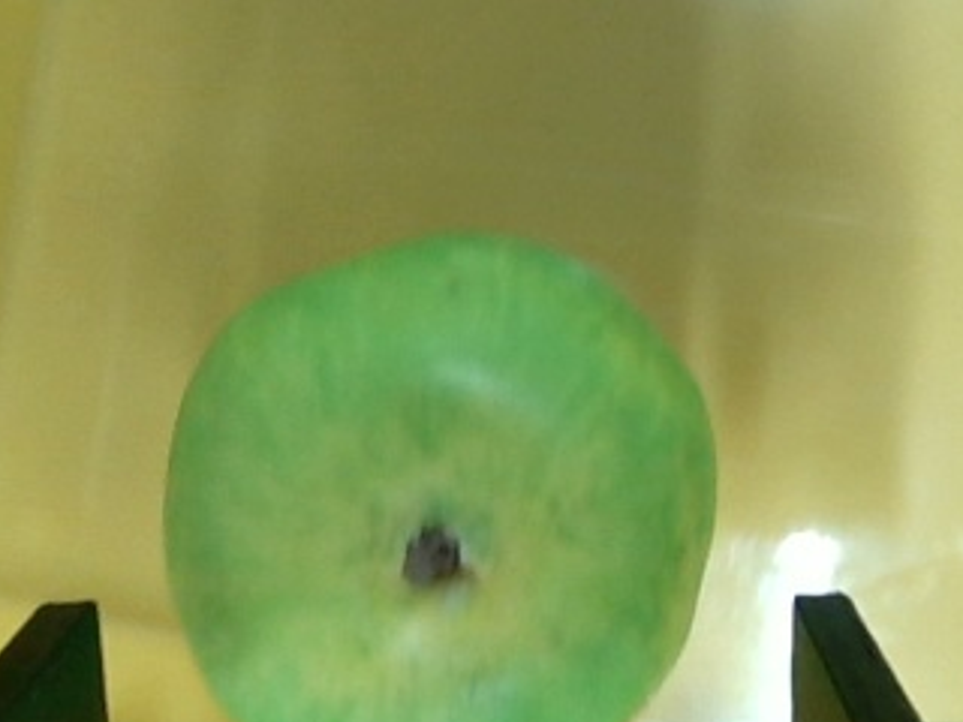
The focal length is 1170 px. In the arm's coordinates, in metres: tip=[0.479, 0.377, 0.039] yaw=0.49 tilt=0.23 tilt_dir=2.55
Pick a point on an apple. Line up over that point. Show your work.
Apple: pixel (440, 497)
Where the gripper would land: (447, 618)
Error right in the image ≈ 0.004 m
Error up in the image ≈ 0.023 m
Image right, in the arm's axes = (cos(yaw), sin(yaw)) = (cos(0.49), sin(0.49)) = (0.882, 0.471)
Image up, in the arm's axes = (-sin(yaw), cos(yaw)) = (-0.471, 0.882)
Move = error right × image right + error up × image up = 0.004 × (0.882, 0.471) + 0.023 × (-0.471, 0.882) = (-0.007, 0.022) m
Goal = tip + move = (0.479, 0.377) + (-0.007, 0.022) = (0.472, 0.399) m
Length of the move = √((-0.007)² + 0.022²) = 0.023 m
Already lined up (within 0.02 m)? 0.023 ≥ 0.02, so no
